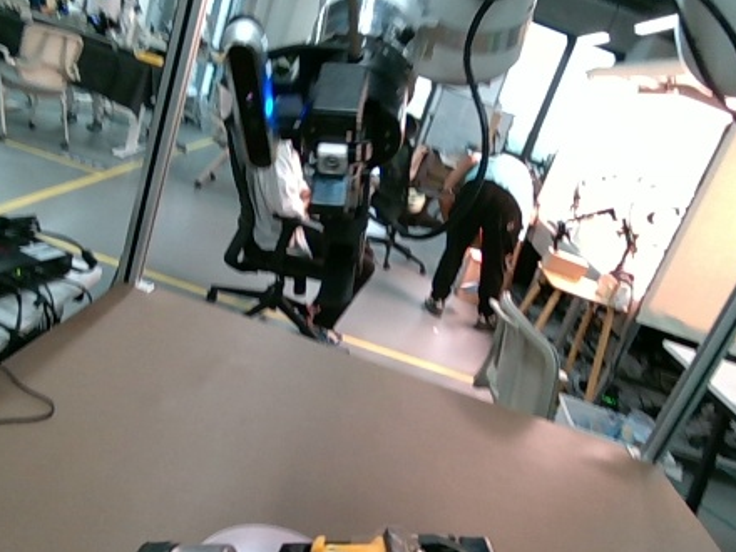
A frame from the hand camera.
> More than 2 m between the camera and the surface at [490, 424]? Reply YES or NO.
NO
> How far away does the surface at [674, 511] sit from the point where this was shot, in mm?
About 1197 mm
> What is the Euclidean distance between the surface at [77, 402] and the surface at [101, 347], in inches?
About 7 in
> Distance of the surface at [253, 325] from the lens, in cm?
About 136 cm
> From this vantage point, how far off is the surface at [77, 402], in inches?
About 35 in
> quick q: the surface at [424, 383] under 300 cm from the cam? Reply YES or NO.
YES
